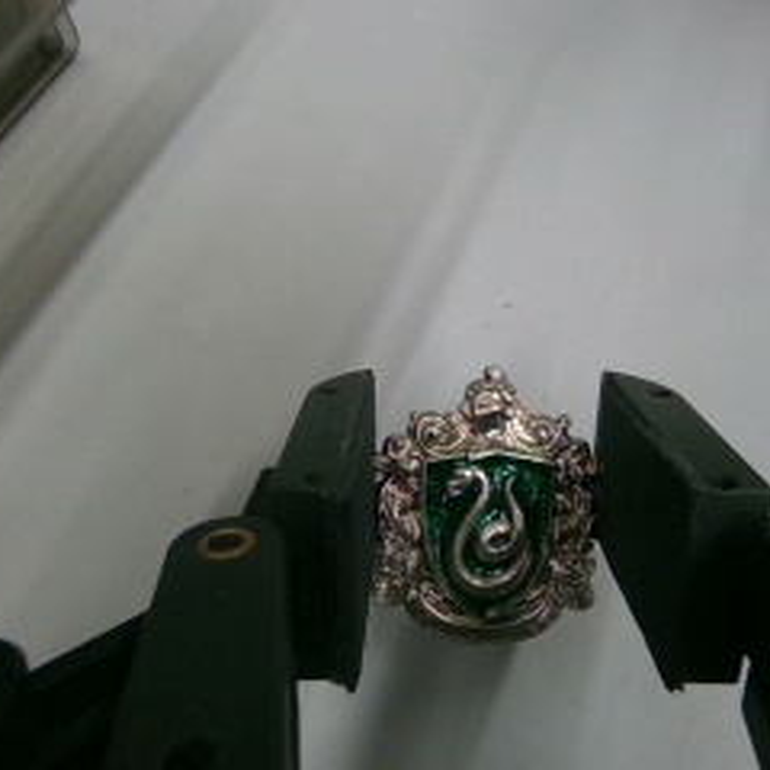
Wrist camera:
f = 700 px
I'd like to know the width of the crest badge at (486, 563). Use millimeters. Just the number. 27
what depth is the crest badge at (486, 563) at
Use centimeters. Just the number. 8.4
